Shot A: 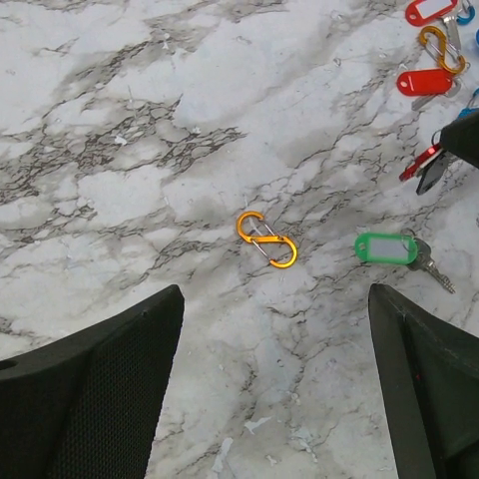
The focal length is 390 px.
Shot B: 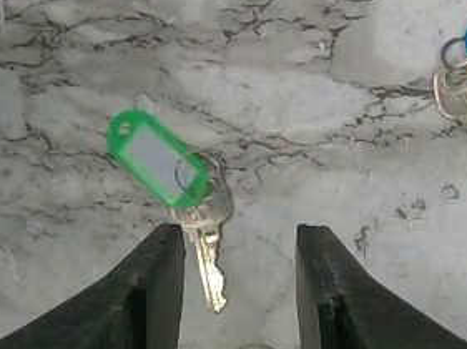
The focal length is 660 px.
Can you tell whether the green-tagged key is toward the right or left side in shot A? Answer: Right.
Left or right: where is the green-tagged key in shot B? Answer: Left.
